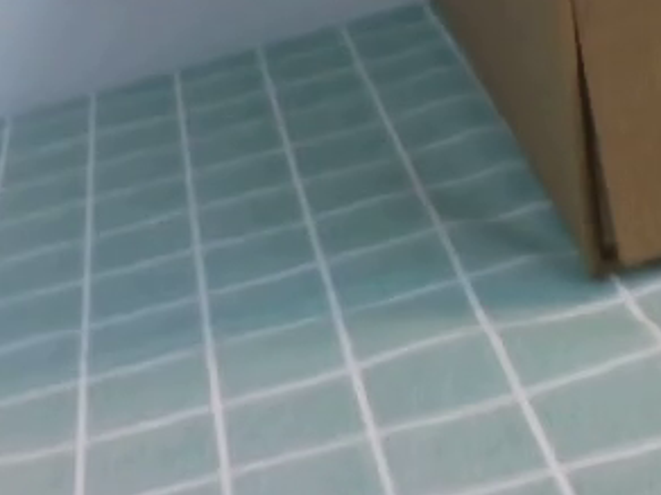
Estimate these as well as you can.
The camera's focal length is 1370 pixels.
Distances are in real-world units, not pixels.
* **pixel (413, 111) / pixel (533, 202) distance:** 131 mm
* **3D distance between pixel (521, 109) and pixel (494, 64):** 53 mm
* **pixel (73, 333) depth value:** 565 mm
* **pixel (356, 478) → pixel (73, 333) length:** 180 mm
